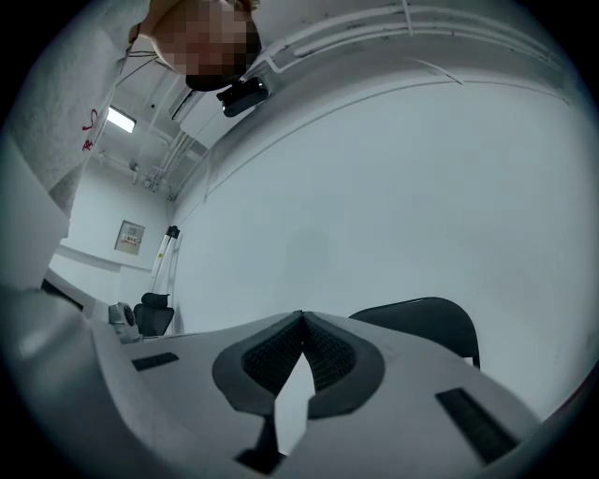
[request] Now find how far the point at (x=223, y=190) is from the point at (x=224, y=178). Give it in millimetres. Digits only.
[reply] 181
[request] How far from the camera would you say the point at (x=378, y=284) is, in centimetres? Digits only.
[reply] 37.4
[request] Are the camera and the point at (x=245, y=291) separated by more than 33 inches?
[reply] No.
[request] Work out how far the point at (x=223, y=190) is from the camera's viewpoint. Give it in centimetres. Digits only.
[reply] 107.2
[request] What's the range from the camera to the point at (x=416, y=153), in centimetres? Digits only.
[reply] 39.6
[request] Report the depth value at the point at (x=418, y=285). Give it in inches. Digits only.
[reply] 12.4
